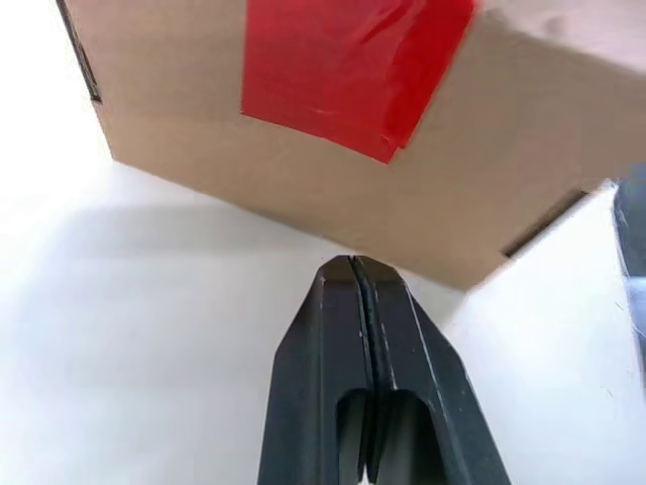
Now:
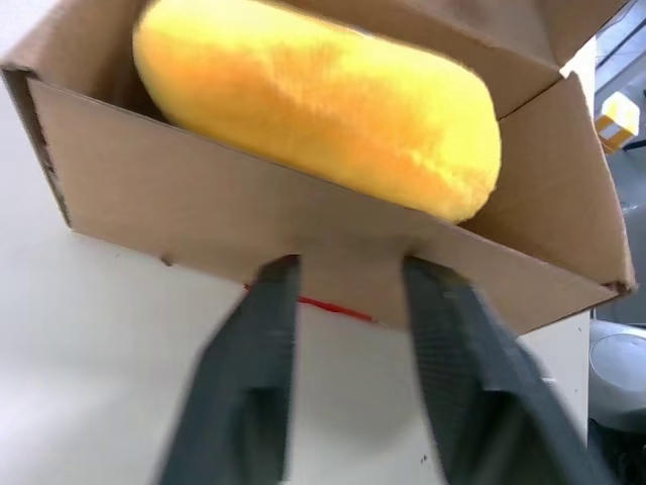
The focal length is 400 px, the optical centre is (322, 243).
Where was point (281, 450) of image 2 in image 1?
on the gripper
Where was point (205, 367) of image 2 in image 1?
on the gripper
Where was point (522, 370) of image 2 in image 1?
on the gripper
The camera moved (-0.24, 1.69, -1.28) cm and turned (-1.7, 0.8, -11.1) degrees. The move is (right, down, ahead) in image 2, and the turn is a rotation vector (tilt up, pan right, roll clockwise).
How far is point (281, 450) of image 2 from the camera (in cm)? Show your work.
Match in image 1: it moves with the camera, so can't triangulate
Depth ≈ 6.5 cm
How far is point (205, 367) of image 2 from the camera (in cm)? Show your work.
Match in image 1: it moves with the camera, so can't triangulate
Depth ≈ 6.3 cm
